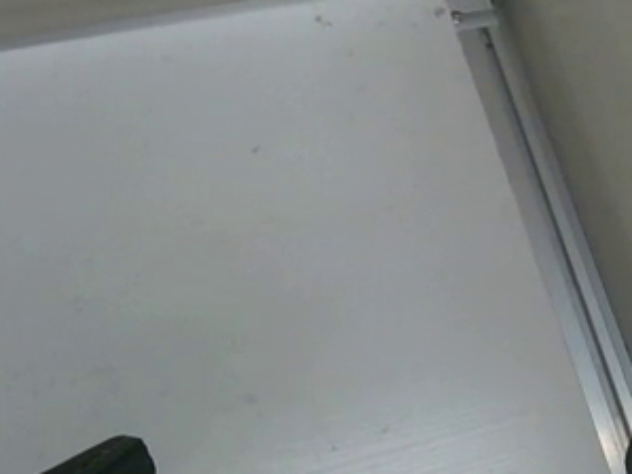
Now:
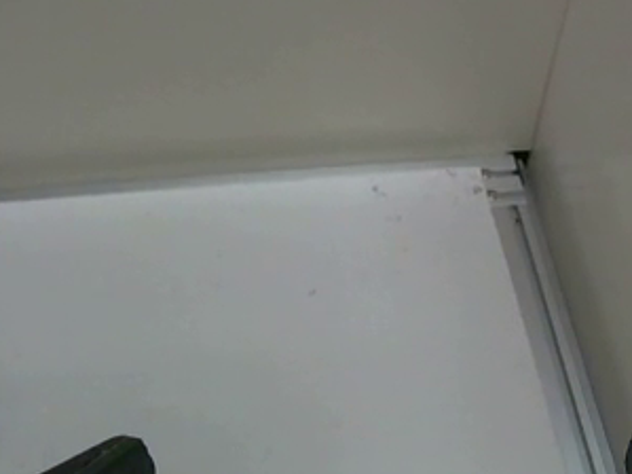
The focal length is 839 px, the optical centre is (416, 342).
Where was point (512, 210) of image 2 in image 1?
[481, 33]
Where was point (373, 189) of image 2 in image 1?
[316, 20]
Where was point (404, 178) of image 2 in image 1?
[353, 5]
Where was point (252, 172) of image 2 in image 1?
[172, 11]
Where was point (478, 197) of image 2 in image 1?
[441, 20]
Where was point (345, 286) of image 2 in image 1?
[293, 139]
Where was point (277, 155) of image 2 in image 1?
out of view
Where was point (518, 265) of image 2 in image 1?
[493, 98]
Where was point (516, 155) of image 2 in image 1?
out of view
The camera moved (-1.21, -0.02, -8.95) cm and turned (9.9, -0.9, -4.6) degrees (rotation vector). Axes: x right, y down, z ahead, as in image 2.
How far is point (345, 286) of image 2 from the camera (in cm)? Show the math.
In image 1: (293, 139)
Lens distortion: small
Without the rotation = (293, 139) rotated by (-9.9, 0.9, 4.6) degrees = (320, 279)
Disparity in x = 320 - 345 = -25 px
Pixels from centre = 320 - 416 = -96 px
Depth = (focal length * move right - pixels from centre * move ahead) / disparity = (839 * (-1.21) - (-96) * (-8.95)) / (-25) = (-1015.19 - 859.2) / (-25) = -1874.39 / (-25) = 75.0 cm
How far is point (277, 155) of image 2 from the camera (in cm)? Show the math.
In image 1: out of view, so can't triangulate
Estimated depth ≈ 81.8 cm
